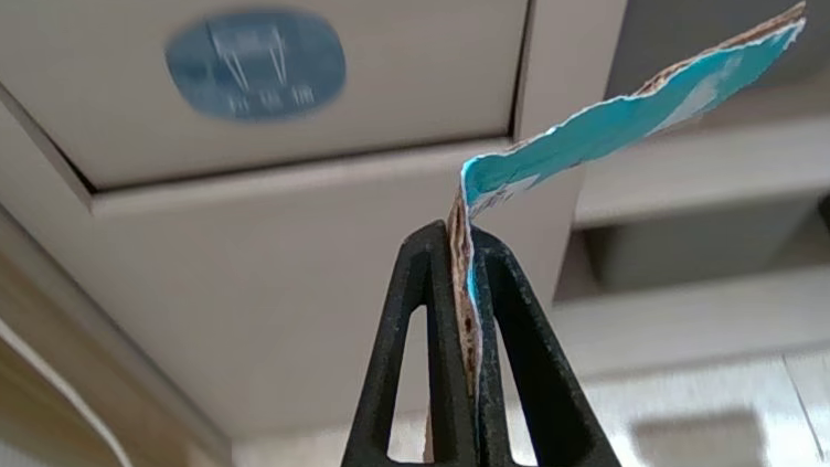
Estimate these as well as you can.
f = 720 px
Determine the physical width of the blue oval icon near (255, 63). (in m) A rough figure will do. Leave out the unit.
0.10
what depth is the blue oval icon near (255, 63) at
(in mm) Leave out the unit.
408
